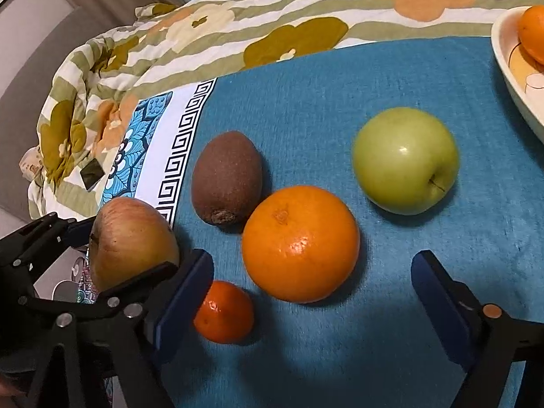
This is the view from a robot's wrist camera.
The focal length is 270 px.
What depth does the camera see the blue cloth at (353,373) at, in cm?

11.6

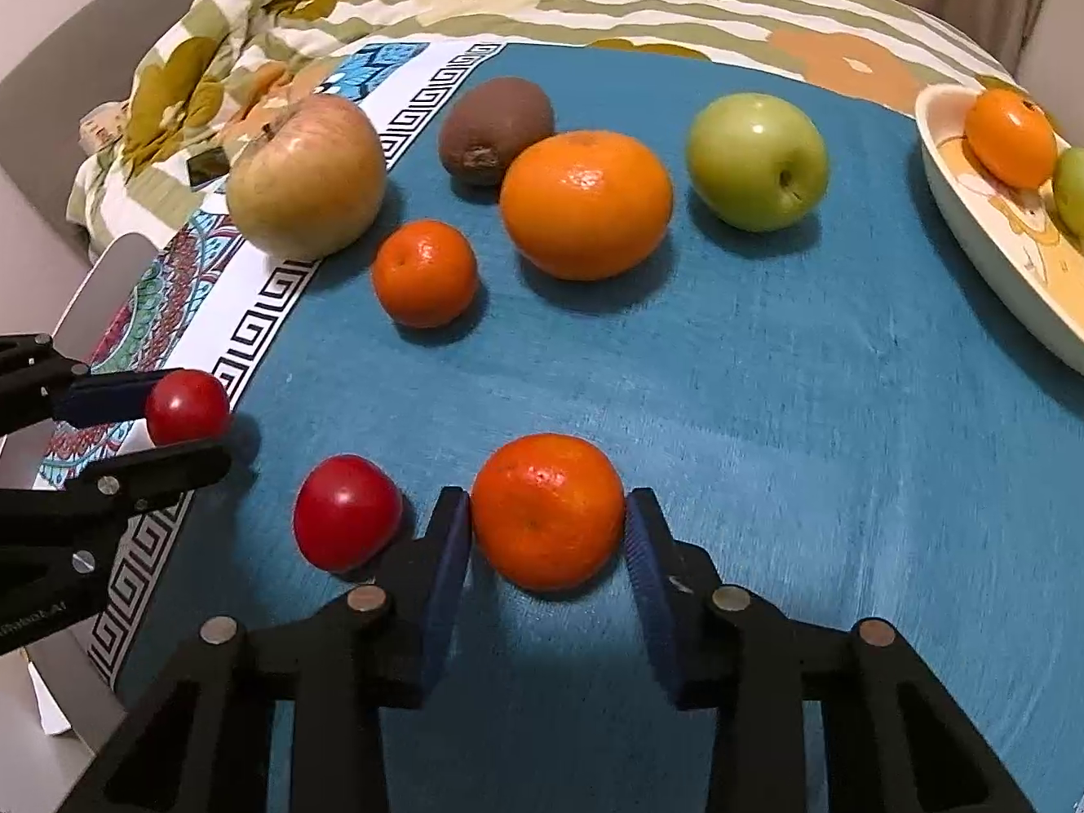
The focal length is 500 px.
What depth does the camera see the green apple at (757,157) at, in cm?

14.5

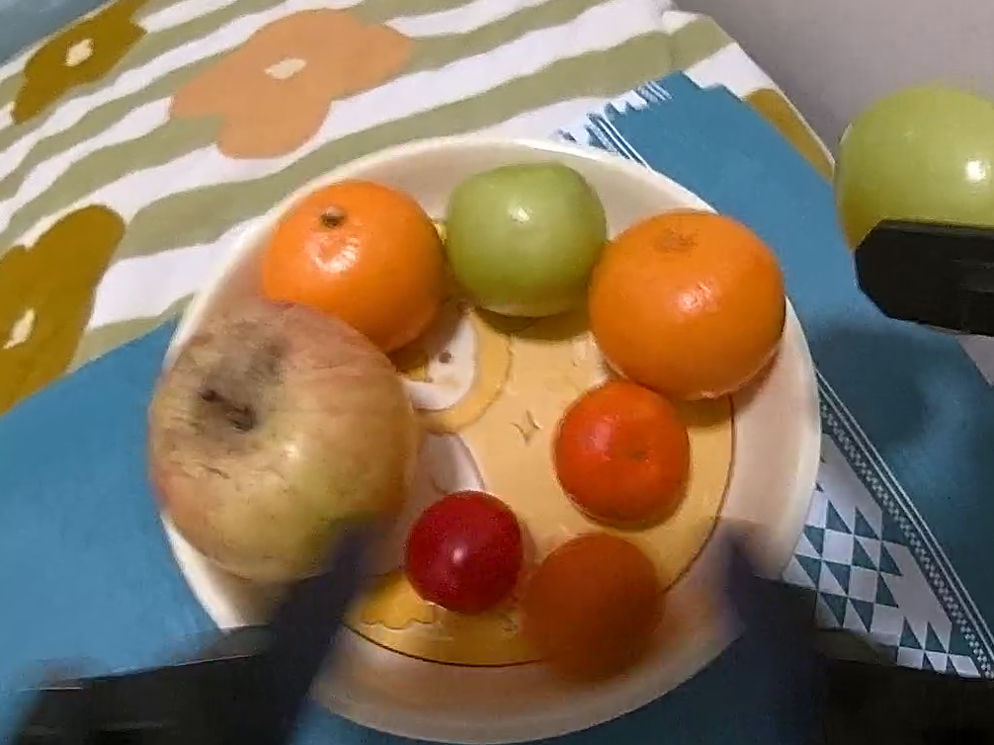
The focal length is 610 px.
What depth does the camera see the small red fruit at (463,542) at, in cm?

14.7

